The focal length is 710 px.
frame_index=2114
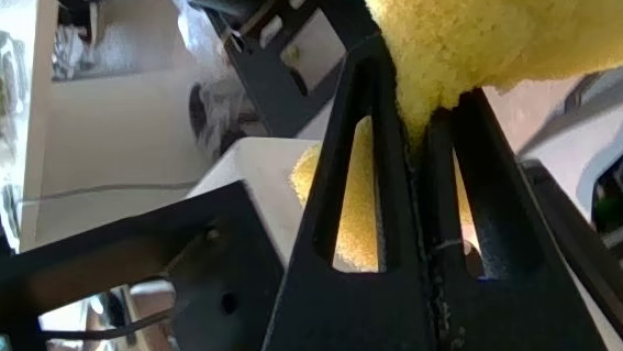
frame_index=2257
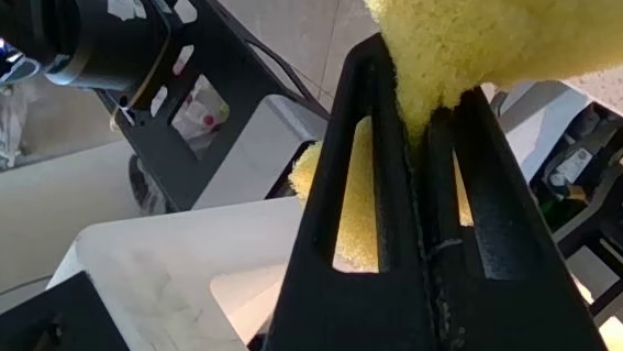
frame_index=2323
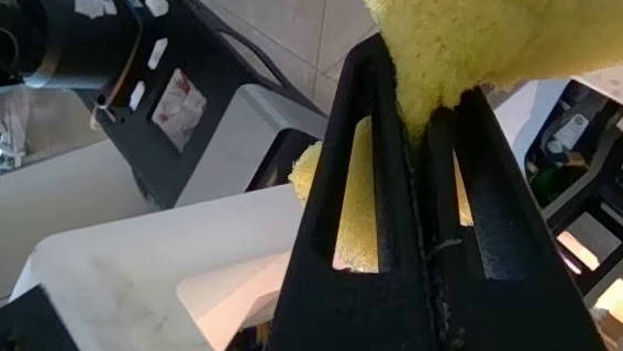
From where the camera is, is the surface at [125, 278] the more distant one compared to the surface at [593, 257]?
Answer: no
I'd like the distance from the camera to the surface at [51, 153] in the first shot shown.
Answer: ~1.80 m
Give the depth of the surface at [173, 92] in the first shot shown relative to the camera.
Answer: ~2.27 m
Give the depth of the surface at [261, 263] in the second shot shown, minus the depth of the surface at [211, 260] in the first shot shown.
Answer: 0.08 m
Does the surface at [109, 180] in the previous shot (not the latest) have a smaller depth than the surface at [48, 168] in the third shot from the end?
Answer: no
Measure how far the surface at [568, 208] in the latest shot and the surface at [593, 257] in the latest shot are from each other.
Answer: ~0.07 m
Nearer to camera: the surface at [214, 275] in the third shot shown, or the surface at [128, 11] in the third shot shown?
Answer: the surface at [214, 275] in the third shot shown
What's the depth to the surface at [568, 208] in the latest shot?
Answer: ~0.98 m
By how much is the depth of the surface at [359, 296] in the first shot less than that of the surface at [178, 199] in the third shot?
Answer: 0.49 m
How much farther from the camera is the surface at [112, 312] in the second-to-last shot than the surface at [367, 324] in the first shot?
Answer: 0.21 m
